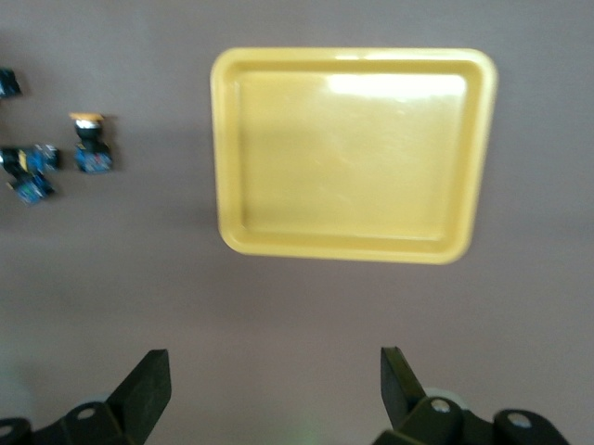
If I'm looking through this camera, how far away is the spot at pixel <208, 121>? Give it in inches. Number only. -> 18.9
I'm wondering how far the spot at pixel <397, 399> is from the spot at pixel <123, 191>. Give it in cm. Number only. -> 51.1
